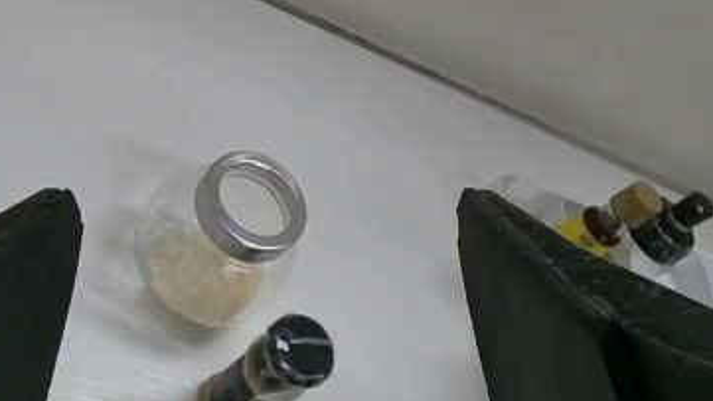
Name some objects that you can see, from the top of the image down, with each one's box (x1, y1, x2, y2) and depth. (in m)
1. glass jar: [134, 152, 306, 326], 0.452 m
2. small spice bottle: [555, 182, 664, 259], 0.600 m

